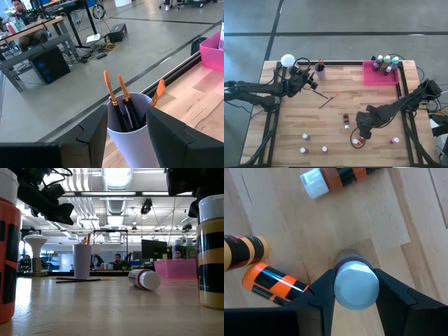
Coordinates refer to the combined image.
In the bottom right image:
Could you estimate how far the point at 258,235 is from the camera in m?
0.192

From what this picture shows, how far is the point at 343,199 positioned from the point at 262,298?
0.163m

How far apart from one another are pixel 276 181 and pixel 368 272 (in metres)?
0.163

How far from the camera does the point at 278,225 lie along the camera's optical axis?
18.9cm

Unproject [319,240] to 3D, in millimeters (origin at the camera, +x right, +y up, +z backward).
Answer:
(-19, 14, -186)

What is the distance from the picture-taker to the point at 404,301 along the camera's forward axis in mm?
61

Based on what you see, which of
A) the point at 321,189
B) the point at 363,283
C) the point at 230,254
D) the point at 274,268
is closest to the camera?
the point at 363,283

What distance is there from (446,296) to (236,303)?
268mm

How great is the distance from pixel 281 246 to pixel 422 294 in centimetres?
16.6

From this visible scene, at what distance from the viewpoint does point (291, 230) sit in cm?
18.8

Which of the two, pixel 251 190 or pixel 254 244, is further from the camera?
pixel 251 190

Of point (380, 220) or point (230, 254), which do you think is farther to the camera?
point (380, 220)

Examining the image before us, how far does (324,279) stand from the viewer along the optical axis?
0.087m

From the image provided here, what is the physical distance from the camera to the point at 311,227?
0.186m

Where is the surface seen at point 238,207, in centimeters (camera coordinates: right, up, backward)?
(-12.1, 5.5, -19.1)

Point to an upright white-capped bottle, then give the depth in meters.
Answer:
[354,284], 0.087 meters

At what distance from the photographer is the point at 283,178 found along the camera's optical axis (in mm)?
183

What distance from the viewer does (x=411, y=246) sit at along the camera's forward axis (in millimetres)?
178
